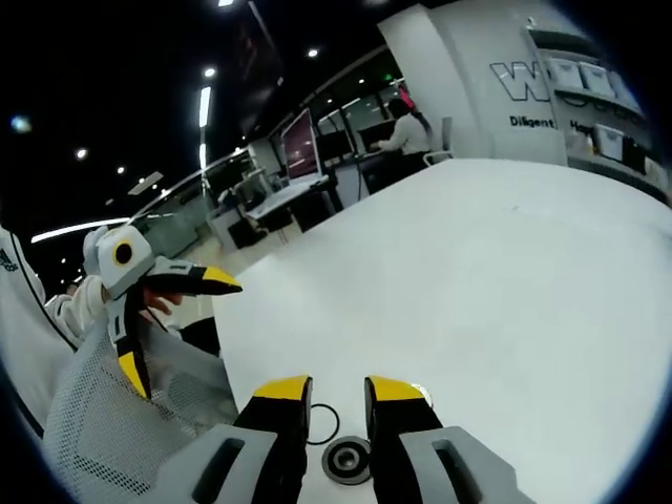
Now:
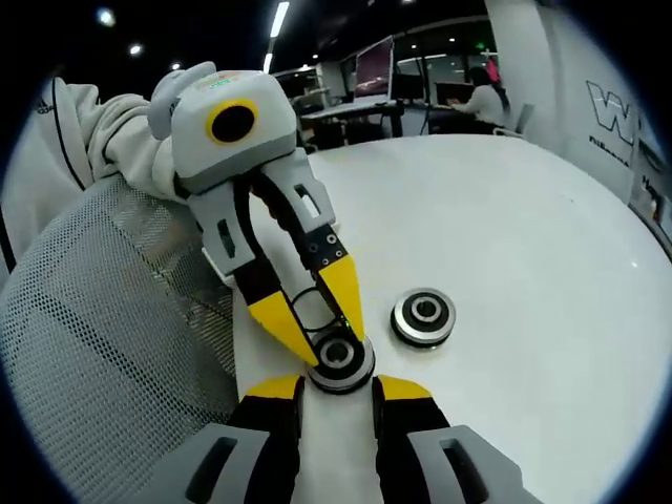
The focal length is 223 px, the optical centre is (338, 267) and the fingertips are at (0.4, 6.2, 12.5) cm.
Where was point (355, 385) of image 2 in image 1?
[364, 480]
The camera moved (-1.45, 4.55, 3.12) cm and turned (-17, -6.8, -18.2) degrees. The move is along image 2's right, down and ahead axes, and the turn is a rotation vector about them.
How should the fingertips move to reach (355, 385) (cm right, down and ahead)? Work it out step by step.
Same point in image 1: (364, 480)
Lens distortion: too large to triangulate
Depth ≈ 11.1 cm
Right of the camera ≈ 0.9 cm
Down from the camera ≈ 6.6 cm
From the fingertips = (right, down, depth) - fingertips = (0.9, 6.6, 11.1) - (0.4, 6.2, 12.5) = (0.5, 0.4, -1.4) cm
If I closed now, would that point be between the fingertips? yes
